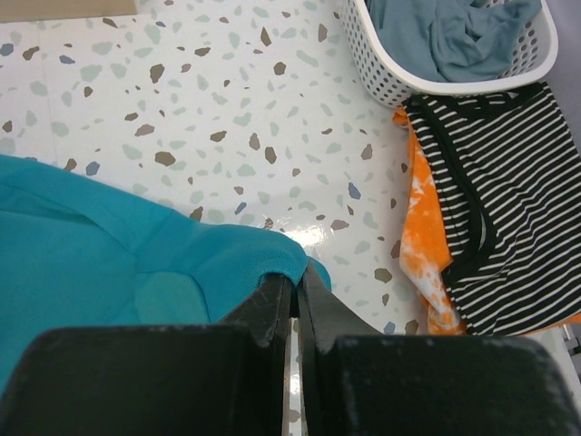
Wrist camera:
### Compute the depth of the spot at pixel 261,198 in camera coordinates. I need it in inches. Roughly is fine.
~15 inches

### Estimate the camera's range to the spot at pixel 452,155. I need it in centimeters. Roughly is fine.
~37 centimeters

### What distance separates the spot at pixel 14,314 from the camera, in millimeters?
~305 millimeters

